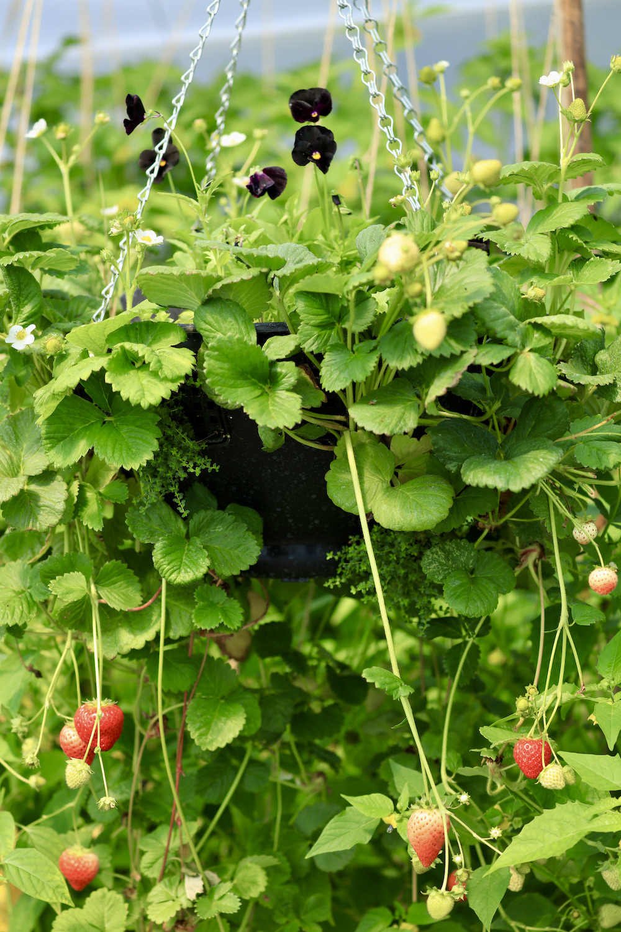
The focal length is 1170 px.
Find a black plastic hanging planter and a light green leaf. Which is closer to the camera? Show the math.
Black plastic hanging planter: pixel (273, 482), depth ≈ 95.0 cm
Light green leaf: pixel (513, 466), depth ≈ 81.1 cm
Compare the depths: 81.1 < 95.0
Answer: light green leaf
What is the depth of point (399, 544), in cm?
94.6
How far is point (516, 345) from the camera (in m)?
0.823
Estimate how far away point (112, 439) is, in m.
0.867
